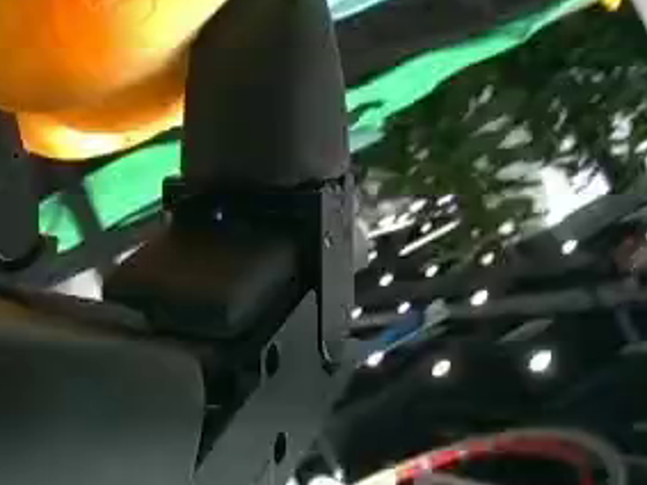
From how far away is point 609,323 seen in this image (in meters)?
5.656

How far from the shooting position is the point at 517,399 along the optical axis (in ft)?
19.461

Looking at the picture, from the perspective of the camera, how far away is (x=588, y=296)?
566.7cm

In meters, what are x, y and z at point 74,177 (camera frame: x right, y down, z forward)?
(-0.227, -0.059, 0.799)

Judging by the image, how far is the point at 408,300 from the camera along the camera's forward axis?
20.403ft

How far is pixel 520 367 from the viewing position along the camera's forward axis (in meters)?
5.934

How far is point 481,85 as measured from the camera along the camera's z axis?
4.099 m

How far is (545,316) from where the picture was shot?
584.3cm

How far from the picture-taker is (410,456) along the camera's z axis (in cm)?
622.3

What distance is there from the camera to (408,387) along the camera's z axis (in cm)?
624.8
